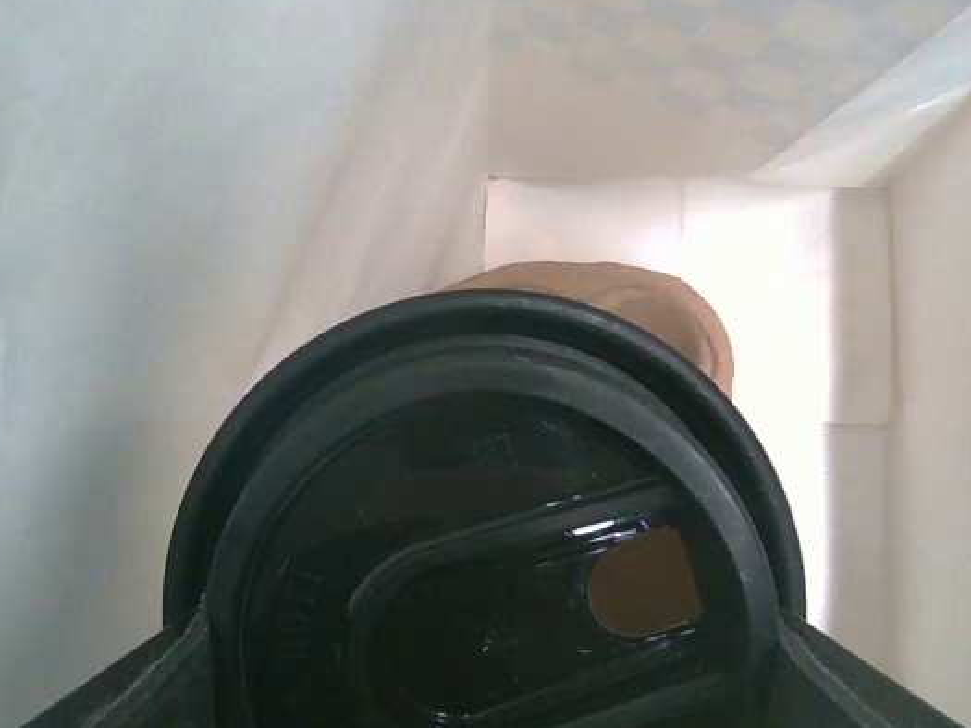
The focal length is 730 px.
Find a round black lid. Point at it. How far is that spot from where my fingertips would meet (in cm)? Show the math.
Where the fingertips would meet: at (487, 645), depth ≈ 9.6 cm
Round black lid: at (487, 544), depth ≈ 8.7 cm
Ahead = object depth - fingertip depth = 8.7 - 9.6 = -0.9 cm
Right of the fingertips ≈ 0.0 cm
Down from the fingertips ≈ -1.5 cm
Total distance = √(ahead² + right² + down²) = √((-0.9)² + 0.0² + (-1.5)²) = 1.7 cm
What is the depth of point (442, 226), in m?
0.266
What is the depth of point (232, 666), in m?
0.087
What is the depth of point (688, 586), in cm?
8.9
